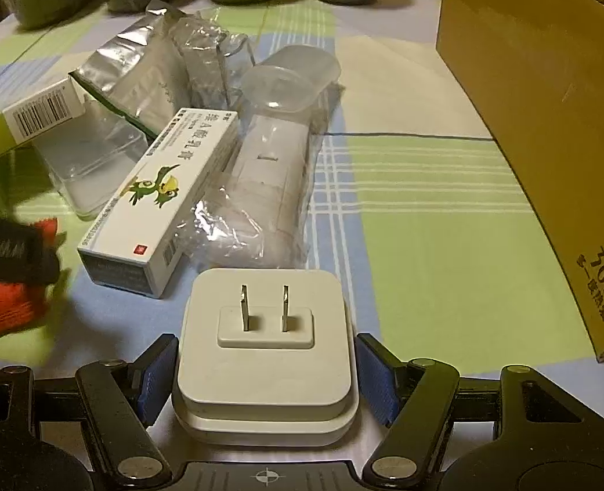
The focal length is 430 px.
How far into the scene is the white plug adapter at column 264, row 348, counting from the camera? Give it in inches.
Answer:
The camera is 4.9 in from the white plug adapter at column 264, row 348.
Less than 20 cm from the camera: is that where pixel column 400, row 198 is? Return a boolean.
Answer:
false
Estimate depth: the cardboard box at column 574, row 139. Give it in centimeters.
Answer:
18.5 cm.
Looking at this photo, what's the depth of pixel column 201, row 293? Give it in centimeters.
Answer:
The camera is 14.0 cm from pixel column 201, row 293.
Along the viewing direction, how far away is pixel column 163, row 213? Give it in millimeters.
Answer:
Maybe 191 mm.
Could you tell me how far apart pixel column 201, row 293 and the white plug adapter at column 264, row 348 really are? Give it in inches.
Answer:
roughly 1.2 in
